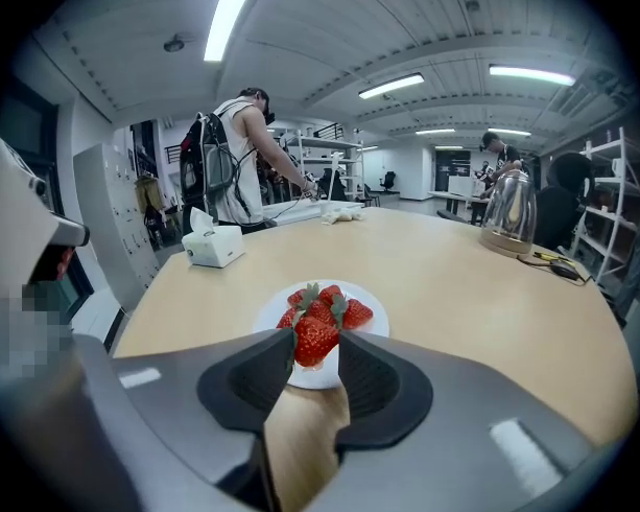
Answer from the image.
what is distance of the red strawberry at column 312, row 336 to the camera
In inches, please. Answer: Close to 3.9 inches.
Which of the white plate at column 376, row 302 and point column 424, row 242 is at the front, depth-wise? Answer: It looks like the white plate at column 376, row 302 is nearer.
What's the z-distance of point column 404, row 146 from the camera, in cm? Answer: Roughly 446.0 centimeters from the viewpoint.
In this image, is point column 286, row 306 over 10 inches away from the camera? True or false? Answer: False
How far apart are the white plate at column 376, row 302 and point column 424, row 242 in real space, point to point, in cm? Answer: About 27.8 centimeters, straight-line.
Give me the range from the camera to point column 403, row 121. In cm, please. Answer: 346.9 centimeters.
